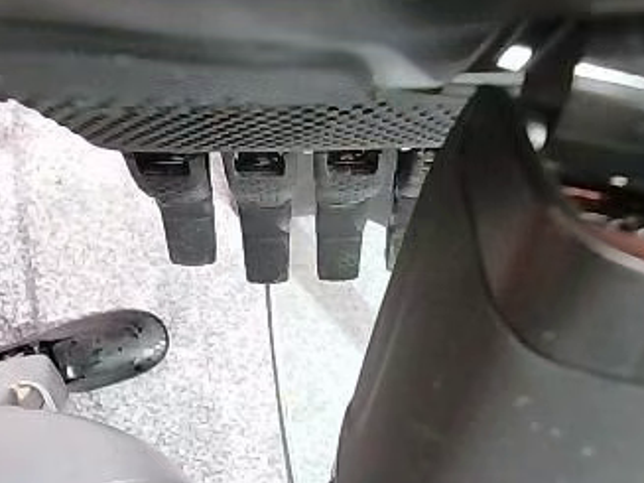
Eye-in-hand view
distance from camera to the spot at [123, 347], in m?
0.525 meters

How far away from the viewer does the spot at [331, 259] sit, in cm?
17.6 centimeters

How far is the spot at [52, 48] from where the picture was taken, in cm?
5.7 centimeters

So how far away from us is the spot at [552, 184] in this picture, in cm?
5.2 centimeters

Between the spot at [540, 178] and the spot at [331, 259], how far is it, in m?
0.125 meters

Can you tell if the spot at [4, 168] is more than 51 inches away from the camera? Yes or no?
no

